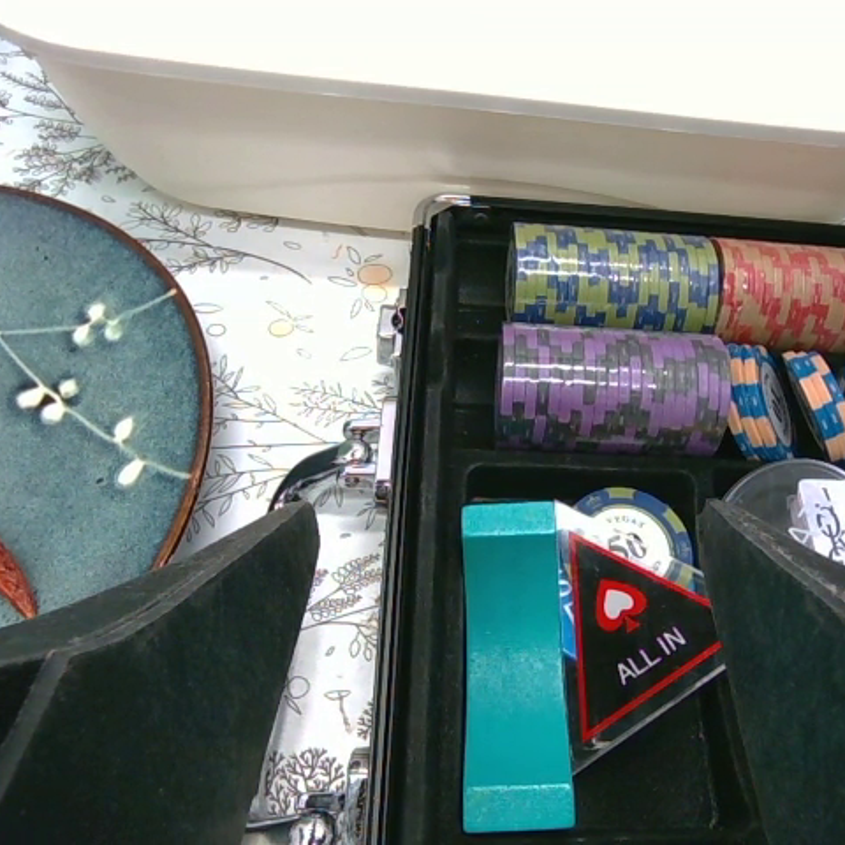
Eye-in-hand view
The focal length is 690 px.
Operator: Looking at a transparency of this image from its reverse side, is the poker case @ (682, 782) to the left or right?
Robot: Left.
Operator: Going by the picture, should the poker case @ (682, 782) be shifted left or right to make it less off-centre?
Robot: Left.
